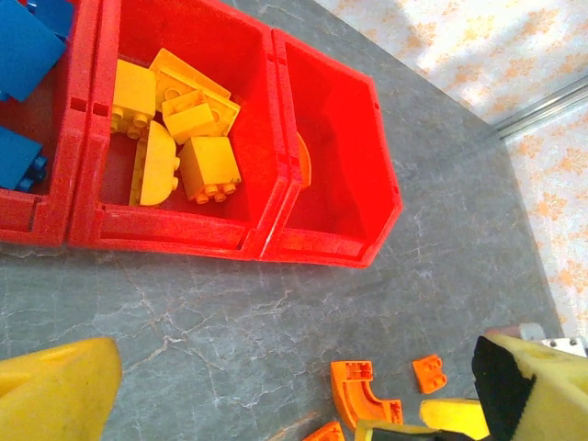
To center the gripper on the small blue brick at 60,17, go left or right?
Left
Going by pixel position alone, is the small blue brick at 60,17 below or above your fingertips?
Above
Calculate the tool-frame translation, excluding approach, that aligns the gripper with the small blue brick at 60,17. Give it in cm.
Left by 15.3 cm, then up by 9.0 cm
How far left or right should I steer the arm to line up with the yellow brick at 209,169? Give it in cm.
Left by 6.2 cm
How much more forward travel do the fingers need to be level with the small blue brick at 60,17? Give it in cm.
19.4 cm
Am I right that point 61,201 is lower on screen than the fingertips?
No
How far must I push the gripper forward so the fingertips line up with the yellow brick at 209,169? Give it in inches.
7.1 in
